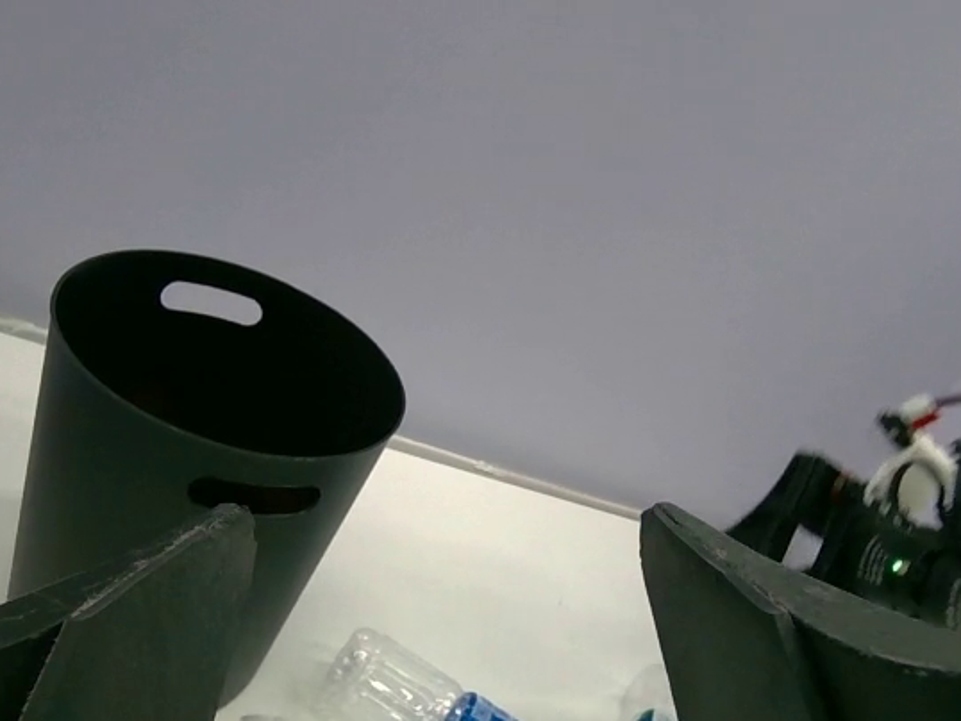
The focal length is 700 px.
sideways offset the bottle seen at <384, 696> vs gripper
left 6.0 centimetres
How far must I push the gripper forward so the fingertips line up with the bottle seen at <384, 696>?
9.4 centimetres
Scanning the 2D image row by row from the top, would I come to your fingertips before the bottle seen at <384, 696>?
yes
